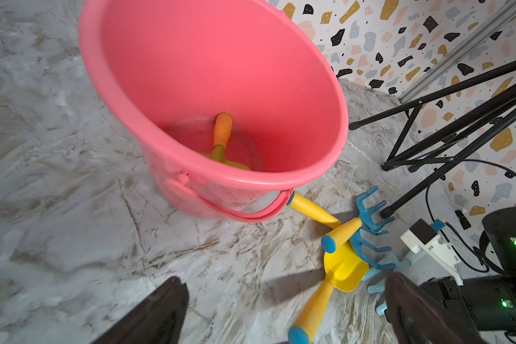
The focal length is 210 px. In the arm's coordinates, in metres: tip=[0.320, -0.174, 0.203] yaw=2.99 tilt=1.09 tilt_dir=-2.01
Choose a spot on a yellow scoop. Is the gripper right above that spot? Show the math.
Yellow scoop: at (224, 123)
Going straight down, the gripper lands at: (209, 296)
Error right in the image ~ -0.025 m (measured in the arm's xy plane; from this camera angle, the point appears right of the landing spot)
Error up in the image ~ 0.202 m
Image right, in the arm's axes = (cos(yaw), sin(yaw)) = (cos(2.99), sin(2.99)) = (-0.989, 0.151)
Image up, in the arm's axes = (-sin(yaw), cos(yaw)) = (-0.151, -0.989)
Move = error right * image right + error up * image up = -0.025 * (-0.989, 0.151) + 0.202 * (-0.151, -0.989) = (-0.006, -0.204) m
New position = tip + move = (0.320, -0.174) + (-0.006, -0.204) = (0.314, -0.378) m
Distance to move = sqrt((-0.006)**2 + (-0.204)**2) = 0.204 m
Lined up (within 0.02 m)? 0.204 >= 0.02, so no
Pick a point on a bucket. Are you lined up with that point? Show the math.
Bucket: at (191, 51)
Going straight down, the gripper lands at: (209, 296)
Error right in the image ~ -0.082 m
Error up in the image ~ 0.219 m
Image right, in the arm's axes = (cos(yaw), sin(yaw)) = (cos(2.99), sin(2.99)) = (-0.989, 0.151)
Image up, in the arm's axes = (-sin(yaw), cos(yaw)) = (-0.151, -0.989)
Move = error right * image right + error up * image up = -0.082 * (-0.989, 0.151) + 0.219 * (-0.151, -0.989) = (0.048, -0.229) m
New position = tip + move = (0.320, -0.174) + (0.048, -0.229) = (0.368, -0.403) m
Distance to move = sqrt(0.048**2 + (-0.229)**2) = 0.234 m
Lined up (within 0.02 m)? 0.234 >= 0.02, so no
